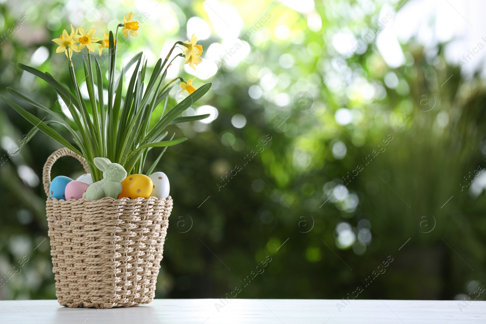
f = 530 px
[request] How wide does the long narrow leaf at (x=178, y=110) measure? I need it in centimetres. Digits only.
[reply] 1.5
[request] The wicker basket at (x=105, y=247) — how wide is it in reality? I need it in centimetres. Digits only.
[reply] 22.5
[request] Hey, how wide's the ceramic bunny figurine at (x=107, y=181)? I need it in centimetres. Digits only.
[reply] 6.4
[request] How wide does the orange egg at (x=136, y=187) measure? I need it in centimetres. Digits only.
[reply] 3.8
